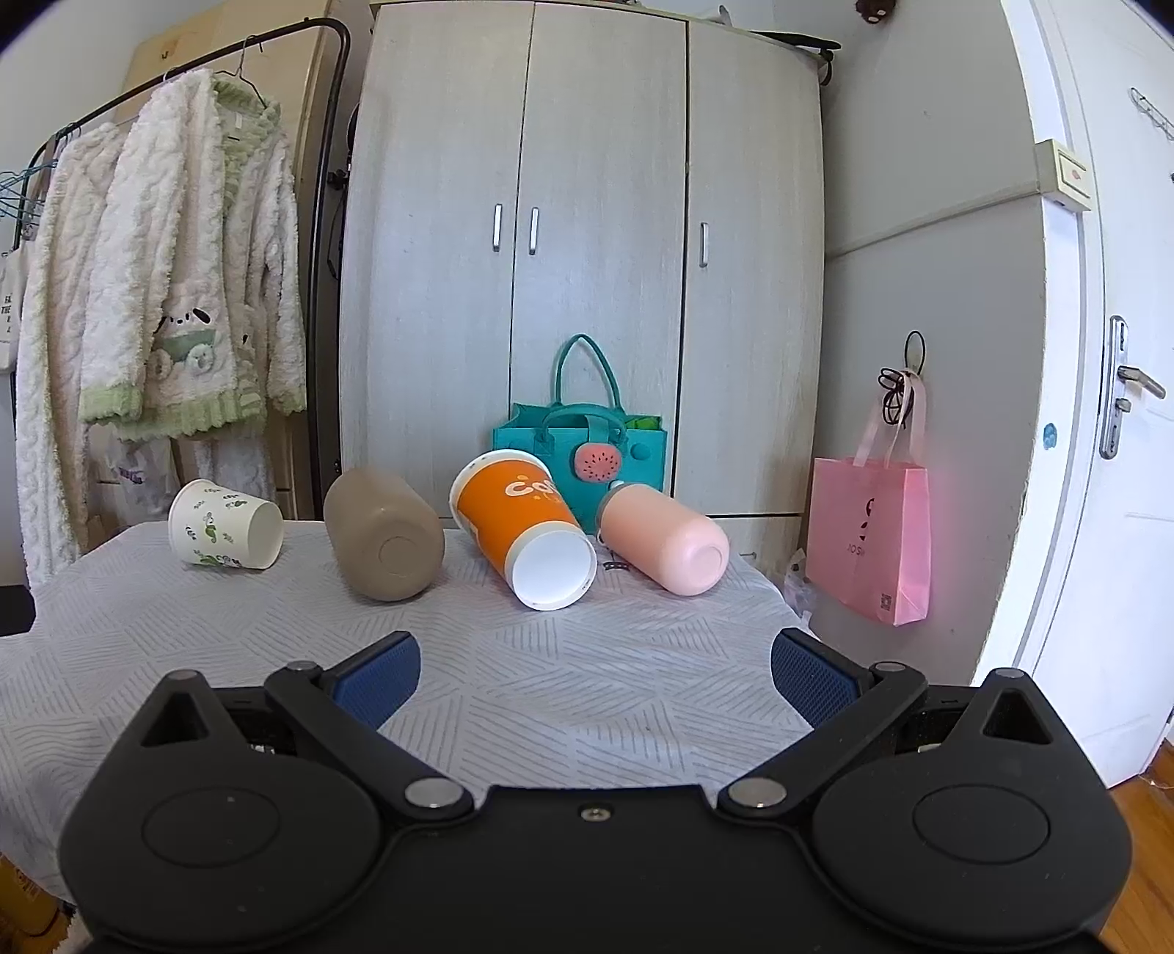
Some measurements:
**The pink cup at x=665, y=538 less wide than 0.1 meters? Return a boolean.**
true

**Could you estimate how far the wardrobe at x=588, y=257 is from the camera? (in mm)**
1021 millimeters

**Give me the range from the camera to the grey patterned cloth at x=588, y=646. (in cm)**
31.6 centimeters

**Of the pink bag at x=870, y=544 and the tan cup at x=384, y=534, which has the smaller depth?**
the tan cup

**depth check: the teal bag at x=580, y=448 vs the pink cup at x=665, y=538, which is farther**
the teal bag

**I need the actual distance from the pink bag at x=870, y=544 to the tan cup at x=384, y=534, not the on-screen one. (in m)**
0.825 meters

